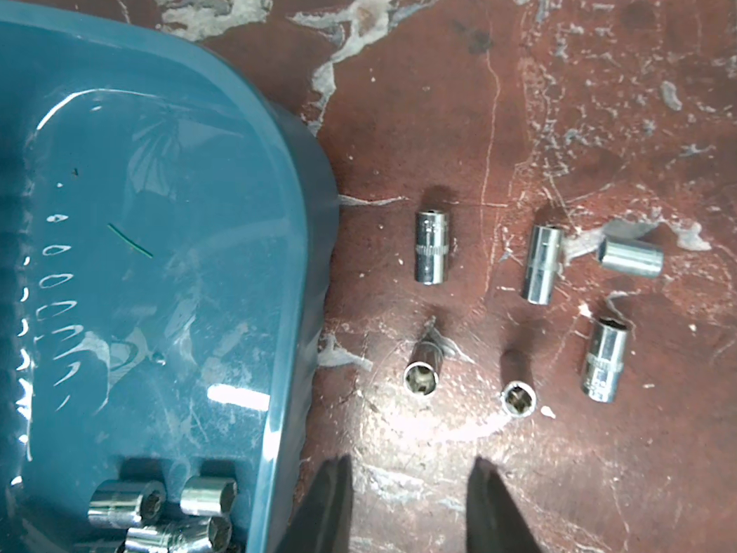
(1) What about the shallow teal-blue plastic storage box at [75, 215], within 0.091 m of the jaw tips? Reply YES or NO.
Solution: NO
